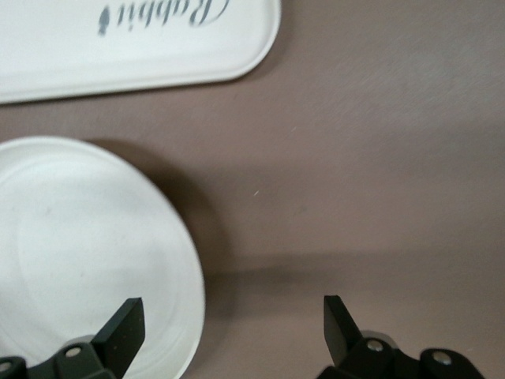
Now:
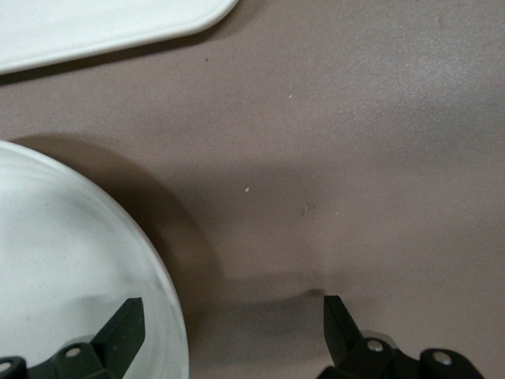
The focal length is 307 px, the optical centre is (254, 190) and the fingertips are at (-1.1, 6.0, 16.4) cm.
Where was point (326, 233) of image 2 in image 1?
[317, 230]
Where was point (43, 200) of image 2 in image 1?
[104, 186]
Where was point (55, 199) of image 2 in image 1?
[113, 186]
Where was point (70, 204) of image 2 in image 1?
[124, 191]
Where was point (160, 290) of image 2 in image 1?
[186, 262]
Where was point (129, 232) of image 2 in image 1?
[166, 216]
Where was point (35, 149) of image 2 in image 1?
[102, 146]
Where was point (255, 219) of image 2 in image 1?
[261, 215]
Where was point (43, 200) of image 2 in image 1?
[103, 187]
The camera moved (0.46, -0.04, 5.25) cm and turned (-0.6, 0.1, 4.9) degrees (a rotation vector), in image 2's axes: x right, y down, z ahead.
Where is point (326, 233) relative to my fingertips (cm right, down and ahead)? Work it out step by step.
In image 1: (317, 230)
Lens distortion: small
With the camera's turn undone = (317, 230) rotated by (0.6, -0.1, -4.9) degrees = (319, 221)
Disparity in y = 221 − 233 = -12 px
Pixels from centre = 221 − 190 = 31 px
Depth = (focal length × move down − pixels from centre × move ahead) / disparity = (307 × (-0.04) − 31 × 5.25) / (-12) = (-12.28 − 162.75) / (-12) = -175.03 / (-12) = 14.6 cm
Right of the camera = (x − centre x) × depth / focal length = (326 − 254) × 14.6 / 307 = 3.4 cm
Down from the camera = (y − centre y) × depth / focal length = (233 − 190) × 14.6 / 307 = 2.0 cm
From the fingertips = (right, down, depth) − fingertips = (3.4, 2.0, 14.6) − (-1.1, 6.0, 16.4) = (4.5, -4.0, -1.8) cm
Between the fingers? no
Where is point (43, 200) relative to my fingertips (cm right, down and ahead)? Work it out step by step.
In image 1: (104, 186)
Lens distortion: small
With the camera's turn undone = (104, 186) rotated by (0.6, -0.1, -4.9) degrees = (103, 196)
Disparity in x = 103 − 43 = 60 px
Pixels from centre = 103 − 254 = -151 px
Depth = (focal length × move right − pixels from centre × move ahead) / disparity = (307 × 0.46 − (-151) × 5.25) / 60 = (141.22 − (-792.75)) / 60 = 933.97 / 60 = 15.6 cm
Right of the camera ≈ -10.9 cm
Down from the camera ≈ 0.5 cm
From the fingertips = (right, down, depth) − fingertips = (-10.9, 0.5, 15.6) − (-1.1, 6.0, 16.4) = (-9.8, -5.5, -0.8) cm
Between the fingers? no
